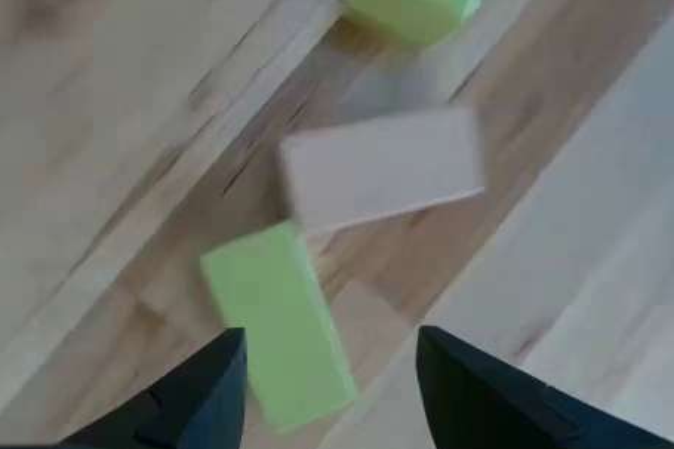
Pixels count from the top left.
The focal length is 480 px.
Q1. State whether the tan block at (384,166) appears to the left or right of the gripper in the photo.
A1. right

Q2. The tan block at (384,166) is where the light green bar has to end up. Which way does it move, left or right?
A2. right

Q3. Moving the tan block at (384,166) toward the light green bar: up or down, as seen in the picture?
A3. down

